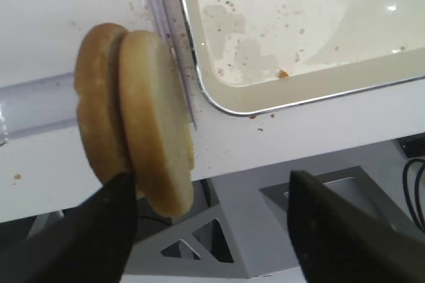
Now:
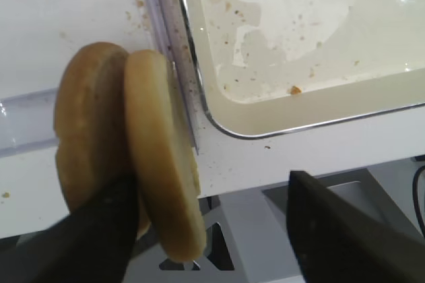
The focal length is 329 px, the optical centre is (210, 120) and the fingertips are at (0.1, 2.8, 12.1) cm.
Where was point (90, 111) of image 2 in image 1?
[105, 74]
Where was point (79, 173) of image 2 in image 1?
[99, 122]
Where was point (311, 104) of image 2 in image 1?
[298, 85]
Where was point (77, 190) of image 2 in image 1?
[97, 139]
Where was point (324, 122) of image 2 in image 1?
[311, 99]
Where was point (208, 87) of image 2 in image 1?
[204, 71]
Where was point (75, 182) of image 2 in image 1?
[95, 132]
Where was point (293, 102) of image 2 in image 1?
[282, 84]
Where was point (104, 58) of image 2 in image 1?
[114, 35]
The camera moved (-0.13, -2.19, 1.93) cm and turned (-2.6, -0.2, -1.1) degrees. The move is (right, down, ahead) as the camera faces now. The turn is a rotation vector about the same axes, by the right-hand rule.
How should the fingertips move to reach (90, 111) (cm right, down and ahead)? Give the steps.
In image 1: (105, 74)
Lens distortion: small
Without the rotation = (105, 74) rotated by (2.6, 0.2, 1.1) degrees = (107, 57)
Disparity in y = 57 − 111 = -54 px
Pixels from centre = 57 − 120 = -63 px
Depth = (focal length × move down − pixels from centre × move ahead) / disparity = (329 × (-2.19) − (-63) × 1.93) / (-54) = (-720.51 − (-121.59)) / (-54) = -598.92 / (-54) = 11.1 cm
Right of the camera = (x − centre x) × depth / focal length = (90 − 210) × 11.1 / 329 = -4.0 cm
Down from the camera = (y − centre y) × depth / focal length = (111 − 120) × 11.1 / 329 = -0.3 cm
Offset = (right, down, depth) − fingertips = (-4.0, -0.3, 11.1) − (0.1, 2.8, 12.1) = (-4.1, -3.1, -1.0) cm
Between the fingers? no
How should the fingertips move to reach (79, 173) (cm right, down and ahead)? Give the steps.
In image 1: (99, 122)
Lens distortion: small
Without the rotation = (99, 122) rotated by (2.6, 0.2, 1.1) degrees = (100, 105)
Disparity in y = 105 − 173 = -68 px
Pixels from centre = 105 − 120 = -15 px
Depth = (focal length × move down − pixels from centre × move ahead) / disparity = (329 × (-2.19) − (-15) × 1.93) / (-68) = (-720.51 − (-28.95)) / (-68) = -691.56 / (-68) = 10.2 cm
Right of the camera = (x − centre x) × depth / focal length = (79 − 210) × 10.2 / 329 = -4.1 cm
Down from the camera = (y − centre y) × depth / focal length = (173 − 120) × 10.2 / 329 = 1.6 cm
Offset = (right, down, depth) − fingertips = (-4.1, 1.6, 10.2) − (0.1, 2.8, 12.1) = (-4.2, -1.2, -1.9) cm
Between the fingers? maybe
